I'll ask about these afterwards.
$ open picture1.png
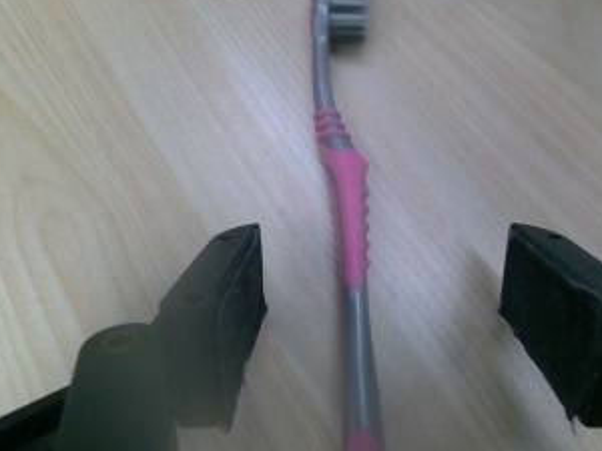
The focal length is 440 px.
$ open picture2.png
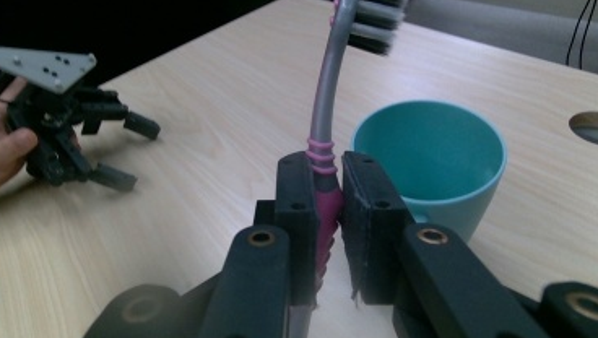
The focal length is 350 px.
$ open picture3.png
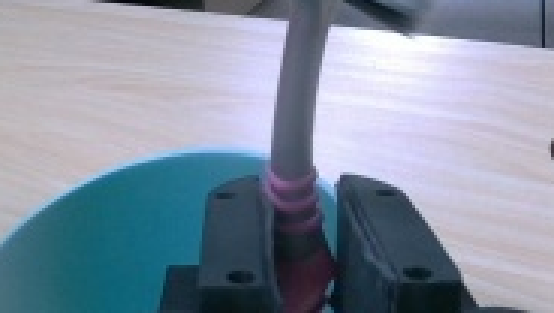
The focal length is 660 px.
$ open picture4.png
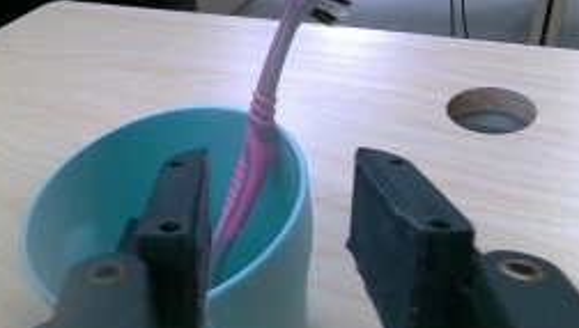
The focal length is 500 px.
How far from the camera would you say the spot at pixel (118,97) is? ~39.4cm
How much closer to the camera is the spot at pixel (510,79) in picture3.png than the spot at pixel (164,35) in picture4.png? 12.4cm
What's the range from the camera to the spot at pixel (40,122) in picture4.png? ~38.3cm
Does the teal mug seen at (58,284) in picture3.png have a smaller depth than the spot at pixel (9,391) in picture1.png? no
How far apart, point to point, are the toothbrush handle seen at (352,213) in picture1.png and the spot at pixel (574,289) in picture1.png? ~5.8cm
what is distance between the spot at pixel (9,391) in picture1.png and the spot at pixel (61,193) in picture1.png ~5.3cm
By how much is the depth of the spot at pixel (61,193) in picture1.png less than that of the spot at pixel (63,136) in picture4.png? 23.1cm
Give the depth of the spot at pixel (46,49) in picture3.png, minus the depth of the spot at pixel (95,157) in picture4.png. 33.2cm
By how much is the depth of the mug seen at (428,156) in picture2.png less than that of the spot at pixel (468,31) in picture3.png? 138.3cm
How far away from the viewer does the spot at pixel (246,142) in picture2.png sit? ~39.3cm
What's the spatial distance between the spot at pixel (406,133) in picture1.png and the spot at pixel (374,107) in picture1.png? ~1.3cm
